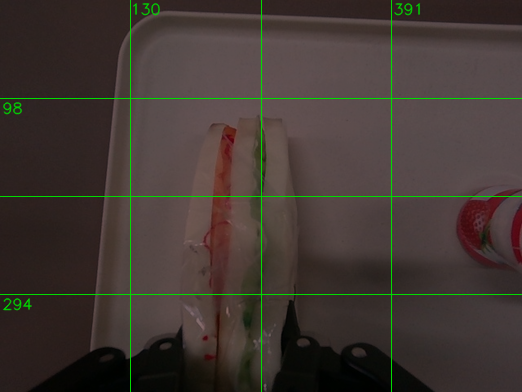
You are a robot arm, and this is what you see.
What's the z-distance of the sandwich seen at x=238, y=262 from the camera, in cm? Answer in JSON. {"result_cm": 12.5}
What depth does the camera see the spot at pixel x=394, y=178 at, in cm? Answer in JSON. {"result_cm": 19.8}
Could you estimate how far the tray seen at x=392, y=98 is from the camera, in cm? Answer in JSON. {"result_cm": 19.9}
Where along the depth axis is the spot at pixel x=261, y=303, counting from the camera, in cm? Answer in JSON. {"result_cm": 12.2}
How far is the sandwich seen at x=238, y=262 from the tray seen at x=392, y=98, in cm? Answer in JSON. {"result_cm": 14.7}
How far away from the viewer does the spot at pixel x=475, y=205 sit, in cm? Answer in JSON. {"result_cm": 17.9}
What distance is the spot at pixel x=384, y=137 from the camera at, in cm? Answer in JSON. {"result_cm": 19.9}
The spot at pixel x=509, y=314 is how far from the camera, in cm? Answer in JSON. {"result_cm": 19.0}
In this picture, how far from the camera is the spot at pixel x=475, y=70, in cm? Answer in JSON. {"result_cm": 19.2}
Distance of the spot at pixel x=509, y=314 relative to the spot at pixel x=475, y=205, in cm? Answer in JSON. {"result_cm": 7.3}
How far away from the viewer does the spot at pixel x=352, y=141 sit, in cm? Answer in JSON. {"result_cm": 20.2}
